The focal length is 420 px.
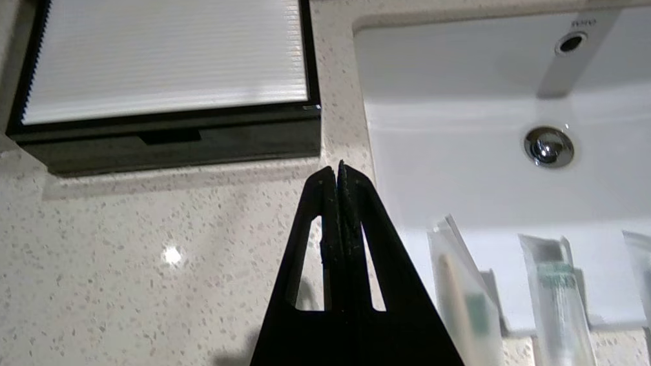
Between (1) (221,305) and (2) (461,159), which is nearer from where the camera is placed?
(1) (221,305)

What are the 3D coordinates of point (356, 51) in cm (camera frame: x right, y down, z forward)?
(3.2, -13.7, 45.0)

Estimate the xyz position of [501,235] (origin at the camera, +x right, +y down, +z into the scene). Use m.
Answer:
(0.193, 0.058, 0.469)

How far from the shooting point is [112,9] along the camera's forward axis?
33.4 cm

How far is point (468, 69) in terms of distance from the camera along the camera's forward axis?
0.49 meters

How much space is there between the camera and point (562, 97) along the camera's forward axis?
0.54 m

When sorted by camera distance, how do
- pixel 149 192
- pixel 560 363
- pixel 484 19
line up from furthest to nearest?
pixel 484 19 > pixel 149 192 > pixel 560 363

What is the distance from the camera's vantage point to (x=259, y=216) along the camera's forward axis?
0.33 meters

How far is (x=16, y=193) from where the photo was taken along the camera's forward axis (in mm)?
335

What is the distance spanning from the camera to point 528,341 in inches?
11.20

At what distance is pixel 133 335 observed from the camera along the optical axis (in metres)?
0.29

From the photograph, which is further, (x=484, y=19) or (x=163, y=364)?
(x=484, y=19)

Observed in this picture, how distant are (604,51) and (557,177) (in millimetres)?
144

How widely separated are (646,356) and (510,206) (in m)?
0.23

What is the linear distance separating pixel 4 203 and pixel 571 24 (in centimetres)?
55.9

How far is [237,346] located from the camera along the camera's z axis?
11.25 inches

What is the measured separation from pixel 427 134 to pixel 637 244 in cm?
24.5

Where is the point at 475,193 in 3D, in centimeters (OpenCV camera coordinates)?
(17.2, 1.3, 49.2)

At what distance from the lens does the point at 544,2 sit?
0.43m

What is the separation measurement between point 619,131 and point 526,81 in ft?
0.44

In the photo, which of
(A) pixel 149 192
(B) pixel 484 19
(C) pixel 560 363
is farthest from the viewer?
(B) pixel 484 19

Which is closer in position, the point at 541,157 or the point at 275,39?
the point at 275,39

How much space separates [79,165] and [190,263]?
12.2 centimetres
